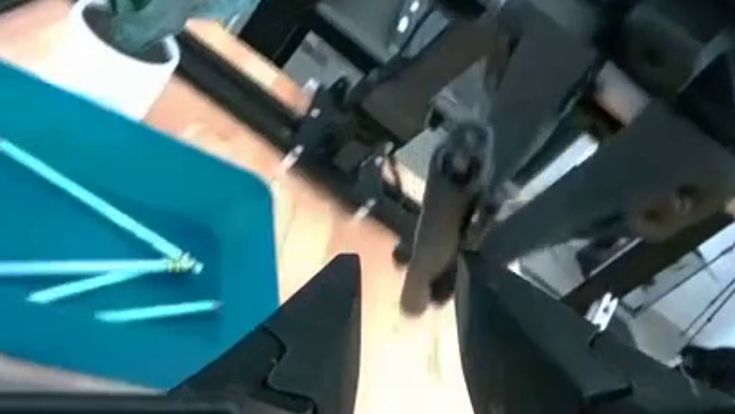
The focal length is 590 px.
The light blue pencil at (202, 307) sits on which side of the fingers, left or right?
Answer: Left
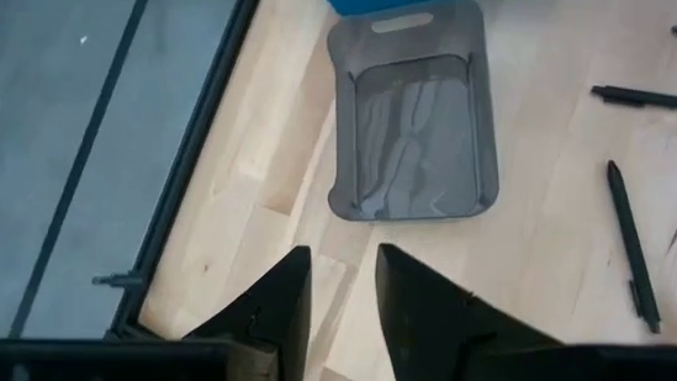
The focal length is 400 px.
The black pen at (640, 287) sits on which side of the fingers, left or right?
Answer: Right
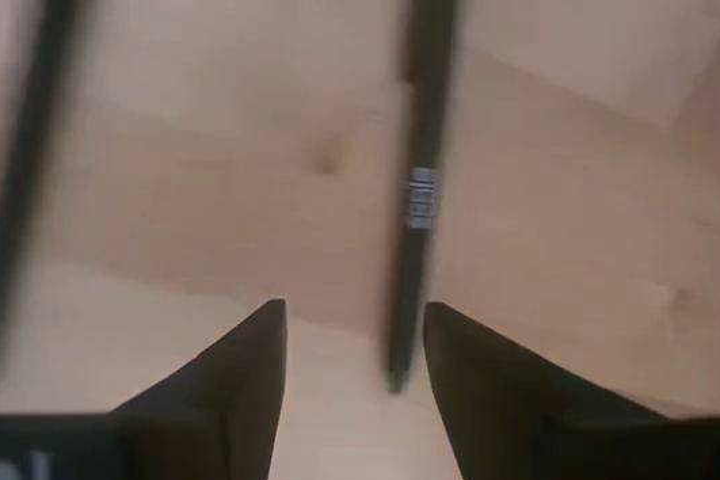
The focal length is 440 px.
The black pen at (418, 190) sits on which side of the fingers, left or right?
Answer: Right
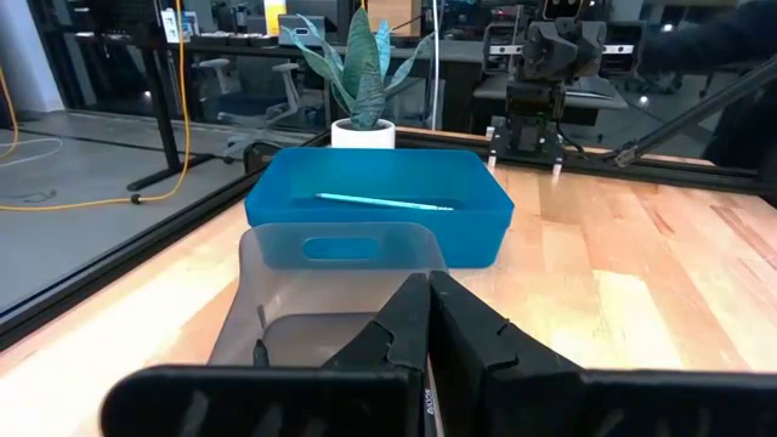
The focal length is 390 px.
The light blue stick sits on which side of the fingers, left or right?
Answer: Left
